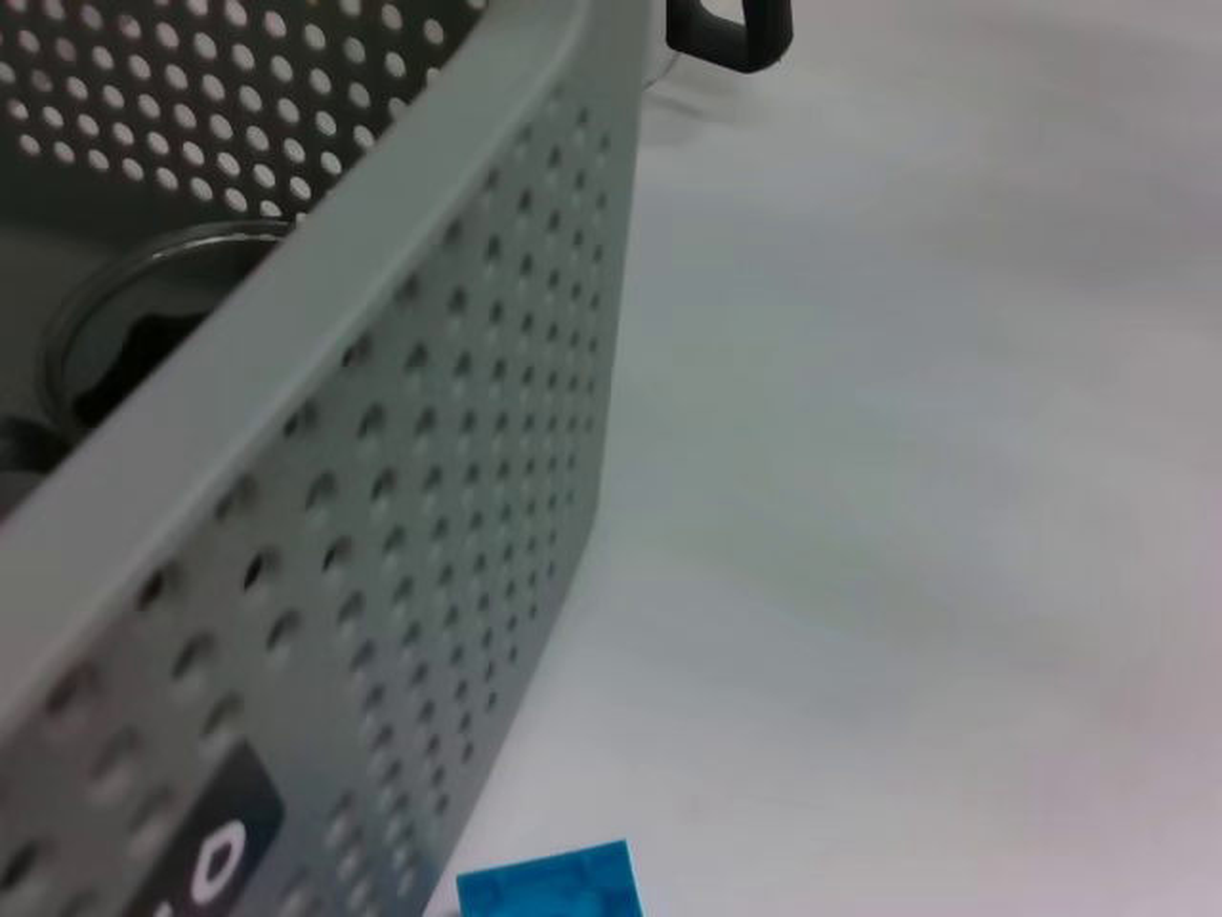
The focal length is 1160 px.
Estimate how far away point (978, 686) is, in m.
0.256
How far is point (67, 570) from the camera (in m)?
0.074
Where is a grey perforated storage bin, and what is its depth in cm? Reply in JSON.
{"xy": [281, 593], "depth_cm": 11.3}
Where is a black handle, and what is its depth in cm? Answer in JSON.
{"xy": [753, 46], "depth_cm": 36.7}
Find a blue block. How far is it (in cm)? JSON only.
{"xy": [583, 883], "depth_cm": 21.8}
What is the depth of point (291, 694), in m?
0.122
